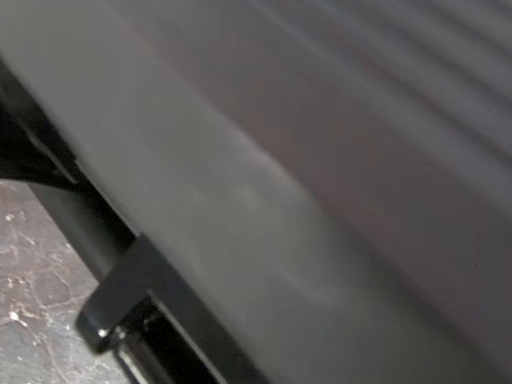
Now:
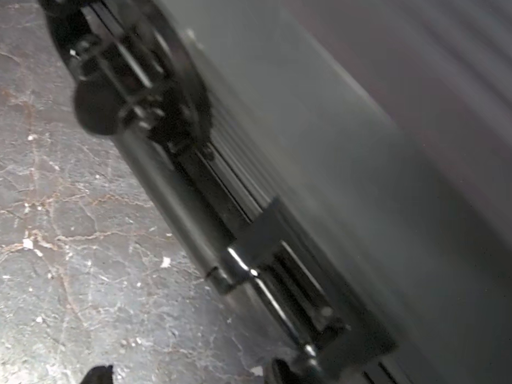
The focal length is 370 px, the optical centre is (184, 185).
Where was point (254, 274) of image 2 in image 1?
moved
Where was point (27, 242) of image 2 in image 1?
[13, 315]
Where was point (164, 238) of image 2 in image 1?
hidden
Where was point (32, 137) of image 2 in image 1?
[9, 217]
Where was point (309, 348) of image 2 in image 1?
moved
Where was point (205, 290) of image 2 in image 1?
hidden
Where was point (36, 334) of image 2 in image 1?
out of view
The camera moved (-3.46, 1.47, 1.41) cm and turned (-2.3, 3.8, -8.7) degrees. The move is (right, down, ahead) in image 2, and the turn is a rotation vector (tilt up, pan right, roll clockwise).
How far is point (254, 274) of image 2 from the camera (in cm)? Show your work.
Match in image 1: it moved, so can't triangulate
Estimated depth ≈ 8.6 cm
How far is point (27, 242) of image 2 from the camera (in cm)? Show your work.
Match in image 1: (13, 315)
Lens distortion: small, but non-square pixels can throw off triangulation
Estimated depth ≈ 16.8 cm
